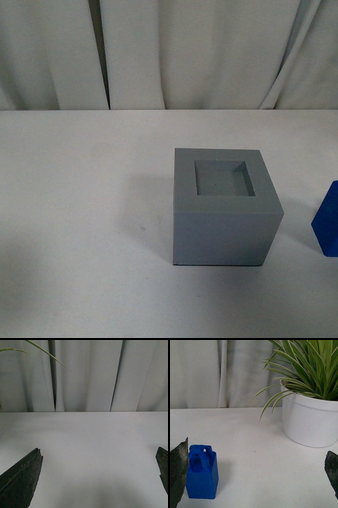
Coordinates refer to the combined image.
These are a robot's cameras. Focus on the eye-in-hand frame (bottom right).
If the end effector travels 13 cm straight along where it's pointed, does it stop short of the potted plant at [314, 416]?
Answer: yep
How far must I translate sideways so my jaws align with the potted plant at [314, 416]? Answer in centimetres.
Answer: right 14.8 cm
